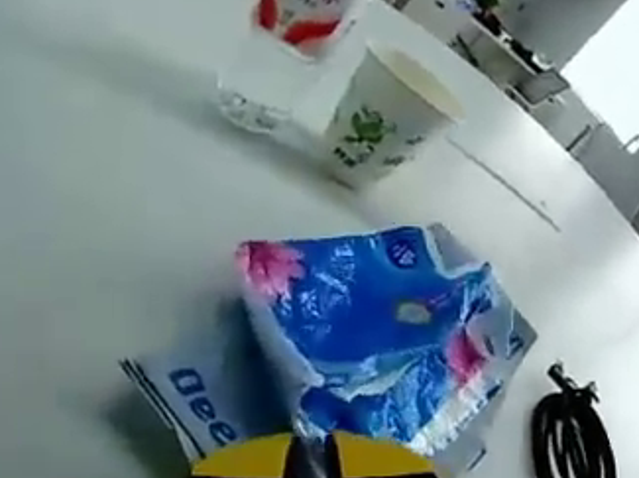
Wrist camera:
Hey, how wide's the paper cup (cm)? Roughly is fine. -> 5cm
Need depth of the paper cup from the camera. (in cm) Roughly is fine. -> 22cm
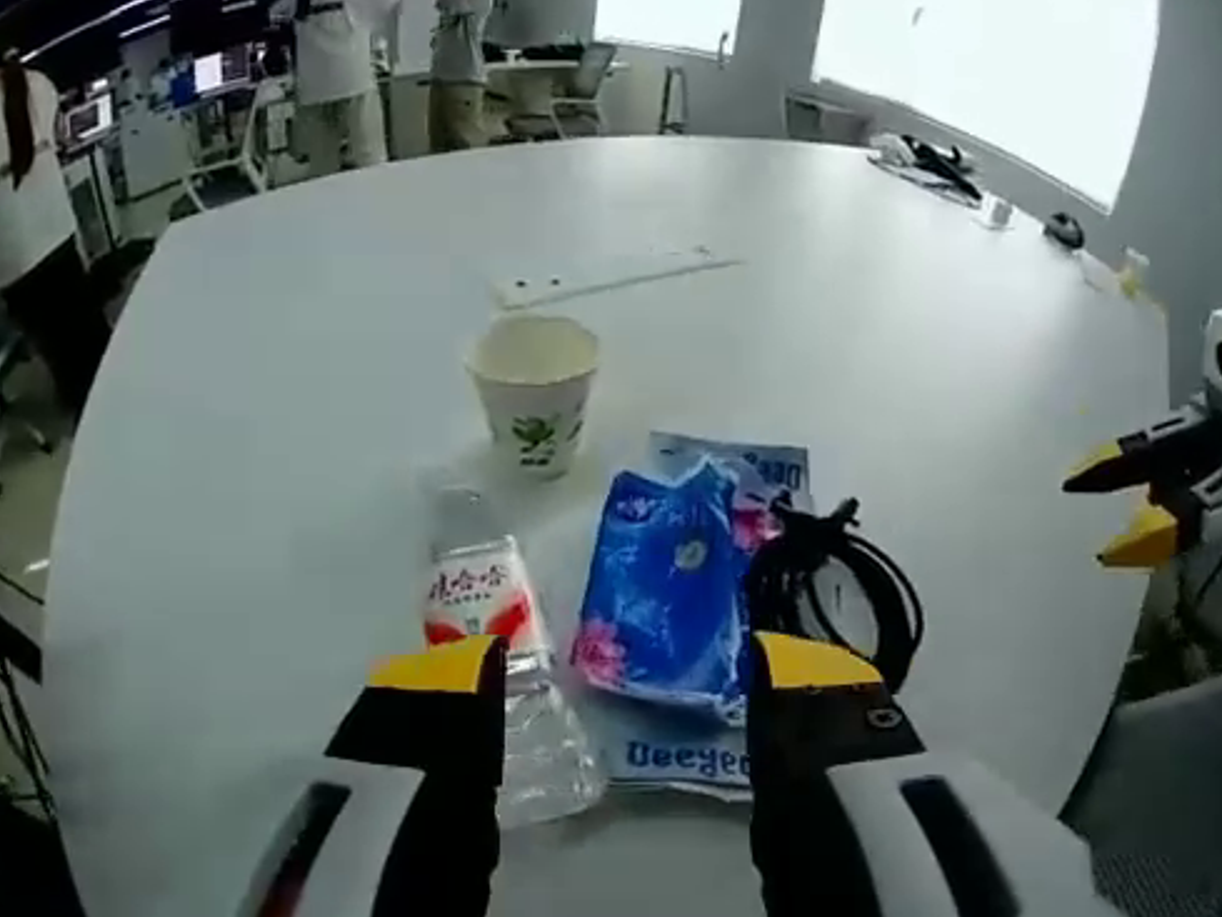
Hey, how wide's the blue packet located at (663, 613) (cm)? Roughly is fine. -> 7cm
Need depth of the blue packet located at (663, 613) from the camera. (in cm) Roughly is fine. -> 23cm
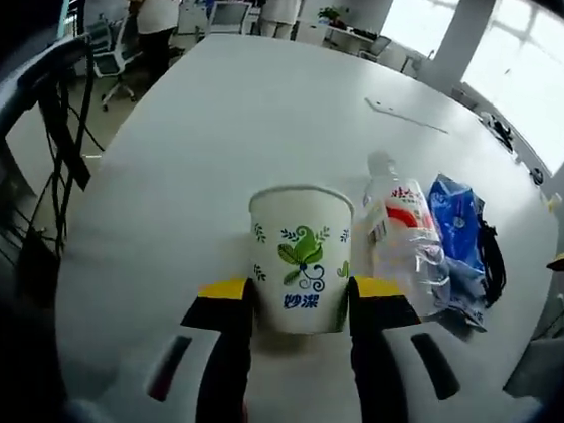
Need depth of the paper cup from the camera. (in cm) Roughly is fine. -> 9cm
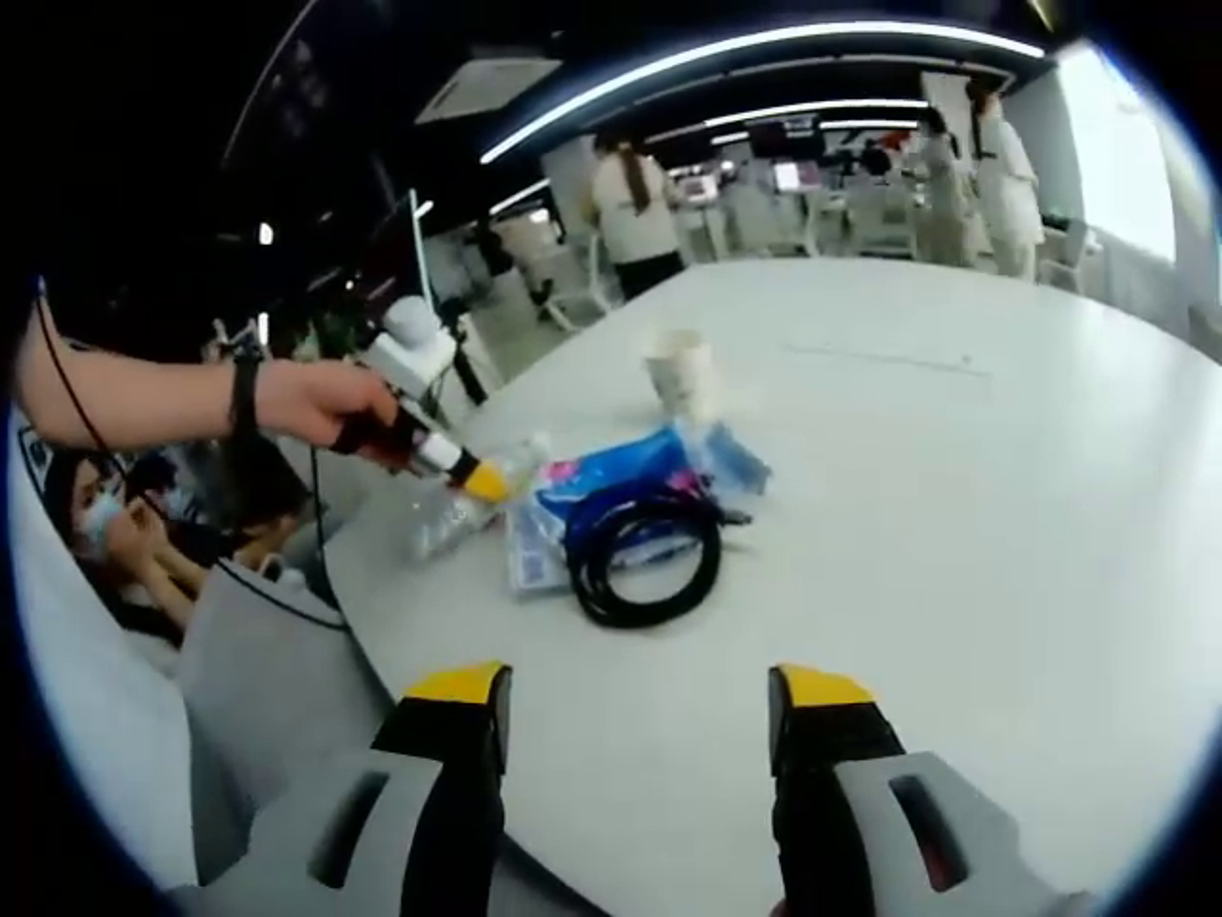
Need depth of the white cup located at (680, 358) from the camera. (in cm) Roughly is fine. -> 36cm
